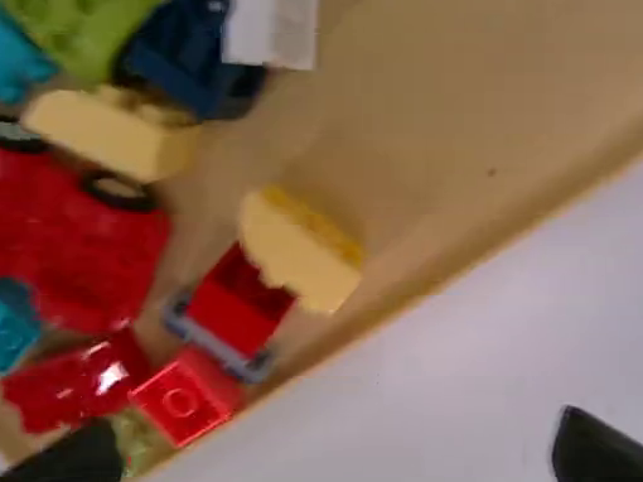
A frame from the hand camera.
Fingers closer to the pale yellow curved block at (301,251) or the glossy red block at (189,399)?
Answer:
the pale yellow curved block
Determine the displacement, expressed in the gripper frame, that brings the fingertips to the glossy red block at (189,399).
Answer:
left: 61 mm; down: 71 mm; forward: 89 mm
